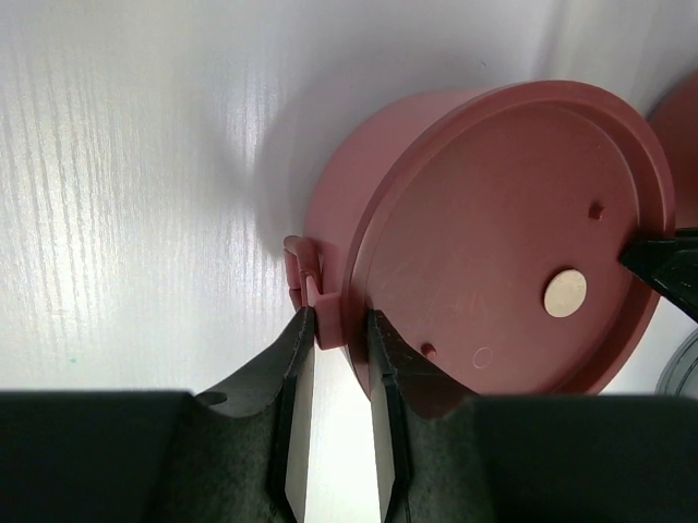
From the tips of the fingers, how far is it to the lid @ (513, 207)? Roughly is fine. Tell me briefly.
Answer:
Approximately 0.07 m.
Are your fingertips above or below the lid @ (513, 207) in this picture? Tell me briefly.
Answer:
The fingertips appear below the lid @ (513, 207) in the picture.
